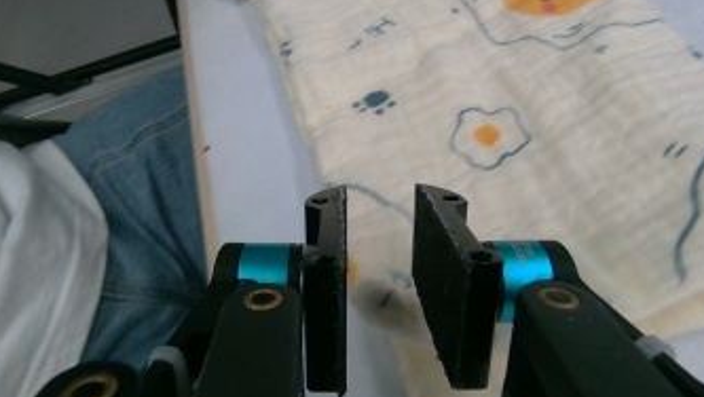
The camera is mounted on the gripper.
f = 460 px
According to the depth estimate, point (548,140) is 15.6 cm from the camera.
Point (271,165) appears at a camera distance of 18.8 cm.
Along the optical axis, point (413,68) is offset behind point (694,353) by 7.7 cm.
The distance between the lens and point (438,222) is 9.2 cm.
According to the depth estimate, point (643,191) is 13.4 cm from the camera.
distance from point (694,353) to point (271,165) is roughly 14.9 cm
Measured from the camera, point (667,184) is 13.1 cm away.
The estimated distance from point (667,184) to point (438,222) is 8.1 cm.
